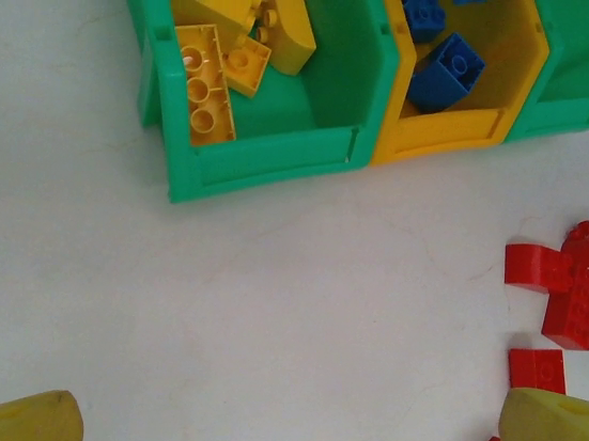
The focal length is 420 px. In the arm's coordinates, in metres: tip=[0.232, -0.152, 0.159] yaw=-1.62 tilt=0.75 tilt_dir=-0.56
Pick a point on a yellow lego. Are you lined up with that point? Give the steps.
Yellow lego: pixel (285, 31)
Spot straight below the gripper: (176, 368)
Gap right in the image: about 0.048 m
Gap up in the image: about 0.189 m
Image right, in the arm's axes = (cos(yaw), sin(yaw)) = (cos(-1.62), sin(-1.62)) = (-0.049, -0.999)
Image up, in the arm's axes = (-sin(yaw), cos(yaw)) = (0.999, -0.049)
Move = gap right * image right + gap up * image up = 0.048 * (-0.049, -0.999) + 0.189 * (0.999, -0.049) = (0.186, -0.057) m
Target = tip + move = (0.232, -0.152) + (0.186, -0.057) = (0.418, -0.209) m
Distance to move = sqrt(0.186^2 + (-0.057)^2) = 0.195 m
Lined up (within 0.02 m)? 0.195 >= 0.02, so no
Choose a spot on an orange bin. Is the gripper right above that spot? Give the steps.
Orange bin: pixel (504, 29)
Spot straight below the gripper: (176, 368)
Gap right in the image: about 0.189 m
Gap up in the image: about 0.212 m
Image right, in the arm's axes = (cos(yaw), sin(yaw)) = (cos(-1.62), sin(-1.62)) = (-0.049, -0.999)
Image up, in the arm's axes = (-sin(yaw), cos(yaw)) = (0.999, -0.049)
Move = gap right * image right + gap up * image up = 0.189 * (-0.049, -0.999) + 0.212 * (0.999, -0.049) = (0.203, -0.199) m
Target = tip + move = (0.232, -0.152) + (0.203, -0.199) = (0.435, -0.351) m
Distance to move = sqrt(0.203^2 + (-0.199)^2) = 0.284 m
Lined up (within 0.02 m)? 0.284 >= 0.02, so no
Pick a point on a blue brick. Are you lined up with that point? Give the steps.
Blue brick: pixel (449, 75)
Spot straight below the gripper: (176, 368)
Gap right in the image: about 0.155 m
Gap up in the image: about 0.180 m
Image right, in the arm's axes = (cos(yaw), sin(yaw)) = (cos(-1.62), sin(-1.62)) = (-0.049, -0.999)
Image up, in the arm's axes = (-sin(yaw), cos(yaw)) = (0.999, -0.049)
Move = gap right * image right + gap up * image up = 0.155 * (-0.049, -0.999) + 0.180 * (0.999, -0.049) = (0.172, -0.164) m
Target = tip + move = (0.232, -0.152) + (0.172, -0.164) = (0.404, -0.316) m
Distance to move = sqrt(0.172^2 + (-0.164)^2) = 0.238 m
Lined up (within 0.02 m)? 0.238 >= 0.02, so no
